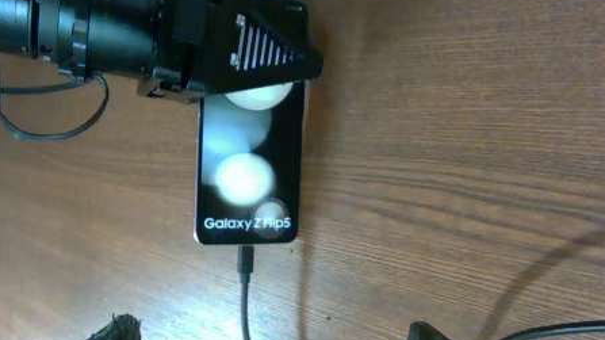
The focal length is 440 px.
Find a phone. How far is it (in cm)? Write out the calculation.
Pixel: (251, 121)
Endpoints: (199, 161), (300, 166)
Size in the image = √((300 - 199)² + (166 - 161)²) = 101 px
True size ≈ 6.4 cm
Depth = focal length · true size / size in the image = 440 · 6.4 / 101 = 27.9 cm
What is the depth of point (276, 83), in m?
0.250
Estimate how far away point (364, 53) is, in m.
0.281
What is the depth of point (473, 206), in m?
0.237
